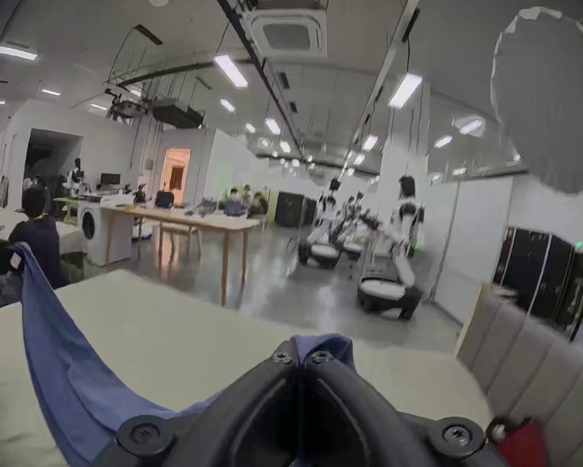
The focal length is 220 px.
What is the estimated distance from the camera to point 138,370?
49.7cm

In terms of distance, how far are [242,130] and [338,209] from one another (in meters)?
6.360

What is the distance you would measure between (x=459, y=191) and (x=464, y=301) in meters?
1.515

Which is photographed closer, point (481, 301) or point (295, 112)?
point (481, 301)

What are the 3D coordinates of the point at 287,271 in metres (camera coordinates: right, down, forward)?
(-0.059, 0.581, 3.366)

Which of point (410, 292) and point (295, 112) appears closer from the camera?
point (410, 292)

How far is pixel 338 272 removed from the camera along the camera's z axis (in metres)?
3.749

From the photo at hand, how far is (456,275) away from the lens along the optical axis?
7.691 ft

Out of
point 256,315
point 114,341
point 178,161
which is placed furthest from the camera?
point 178,161

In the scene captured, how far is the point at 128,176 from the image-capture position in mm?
6260

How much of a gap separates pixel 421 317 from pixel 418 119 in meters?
5.298

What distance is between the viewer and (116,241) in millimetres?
2228

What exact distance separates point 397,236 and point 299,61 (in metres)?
6.075

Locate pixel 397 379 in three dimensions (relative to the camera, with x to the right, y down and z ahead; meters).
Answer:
(0.390, 0.538, 0.649)

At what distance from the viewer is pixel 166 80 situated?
228.93 inches

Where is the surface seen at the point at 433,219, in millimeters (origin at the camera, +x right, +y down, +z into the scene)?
(2276, -256, 3130)

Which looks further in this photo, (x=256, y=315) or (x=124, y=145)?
(x=124, y=145)

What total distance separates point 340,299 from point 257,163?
7029mm

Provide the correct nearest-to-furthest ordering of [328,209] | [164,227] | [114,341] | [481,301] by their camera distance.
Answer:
[114,341]
[481,301]
[164,227]
[328,209]

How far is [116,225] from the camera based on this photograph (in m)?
2.182

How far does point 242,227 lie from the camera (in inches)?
74.01

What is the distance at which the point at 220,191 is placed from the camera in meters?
7.599

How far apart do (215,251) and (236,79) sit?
3537mm
